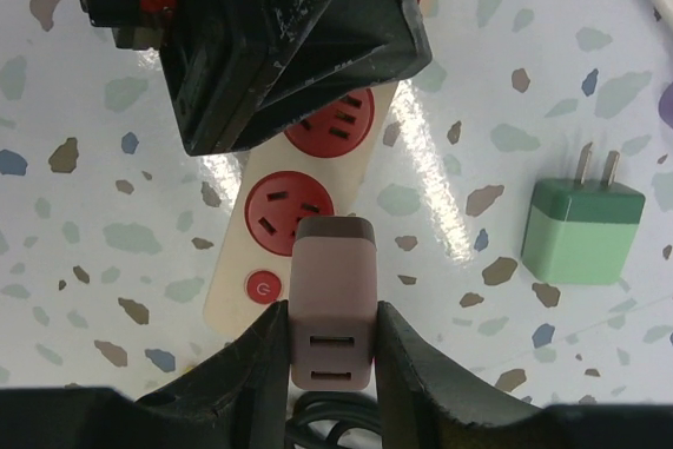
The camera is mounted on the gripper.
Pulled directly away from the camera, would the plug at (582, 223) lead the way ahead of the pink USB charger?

Yes

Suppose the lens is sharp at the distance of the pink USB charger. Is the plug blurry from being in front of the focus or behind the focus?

Behind the focus

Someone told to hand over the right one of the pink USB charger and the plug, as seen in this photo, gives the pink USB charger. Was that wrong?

Yes

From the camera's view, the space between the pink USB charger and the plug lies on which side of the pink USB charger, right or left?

Right

